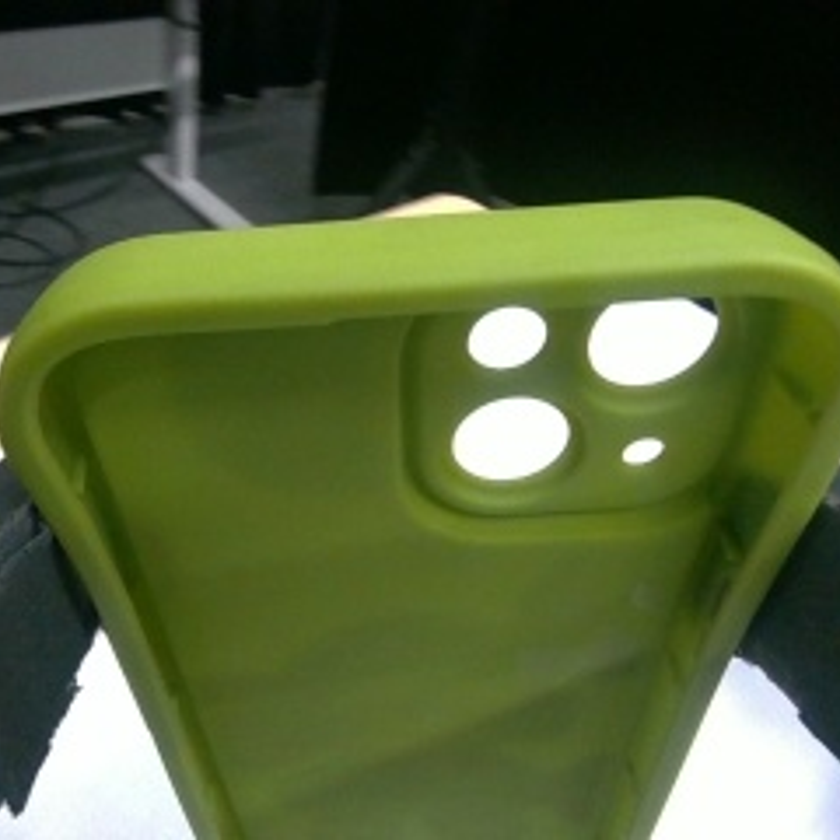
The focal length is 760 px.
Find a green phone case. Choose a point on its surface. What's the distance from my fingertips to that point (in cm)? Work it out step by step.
Where the fingertips would meet: pixel (407, 470), depth ≈ 11.4 cm
Green phone case: pixel (390, 579), depth ≈ 8.4 cm
Ahead = object depth - fingertip depth = 8.4 - 11.4 = -3.0 cm
Right of the fingertips ≈ -0.4 cm
Down from the fingertips ≈ 1.0 cm
Distance = sqrt(ahead^2 + right^2 + down^2) = sqrt((-3.0)^2 + (-0.4)^2 + 1.0^2) = 3.2 cm
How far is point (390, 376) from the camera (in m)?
0.07
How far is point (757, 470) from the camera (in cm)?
7.2
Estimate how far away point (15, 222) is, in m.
1.66
